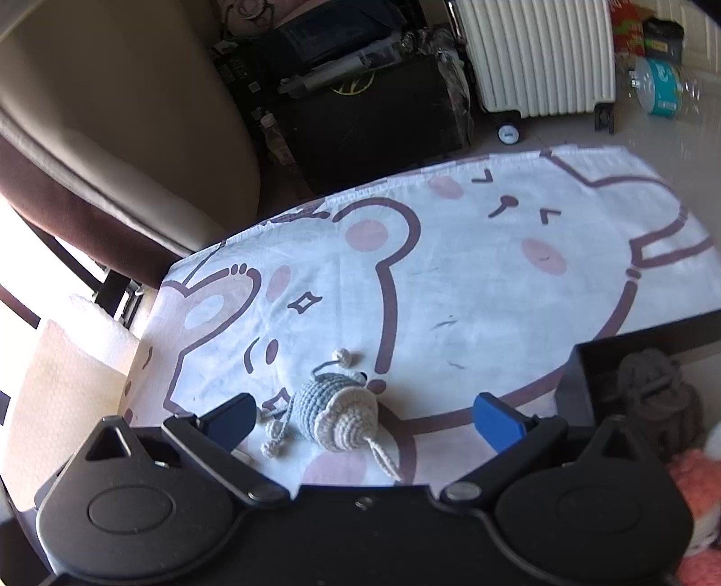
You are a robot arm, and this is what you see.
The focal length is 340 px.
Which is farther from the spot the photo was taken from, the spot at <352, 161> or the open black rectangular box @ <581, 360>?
the spot at <352, 161>
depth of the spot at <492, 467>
6.3 cm
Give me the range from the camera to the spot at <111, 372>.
37.7 cm
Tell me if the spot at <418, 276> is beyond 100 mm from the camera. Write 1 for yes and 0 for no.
1
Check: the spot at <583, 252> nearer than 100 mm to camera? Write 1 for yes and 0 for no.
0
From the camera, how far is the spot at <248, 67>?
70.7 cm
